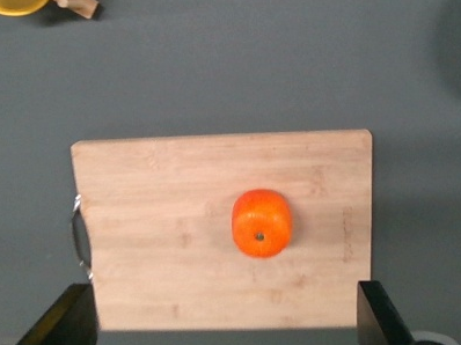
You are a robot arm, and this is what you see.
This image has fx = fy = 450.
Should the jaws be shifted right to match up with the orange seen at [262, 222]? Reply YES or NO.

YES.

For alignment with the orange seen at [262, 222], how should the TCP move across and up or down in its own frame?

1.6 centimetres to the right, 4.3 centimetres down.

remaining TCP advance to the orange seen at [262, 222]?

27.9 centimetres.

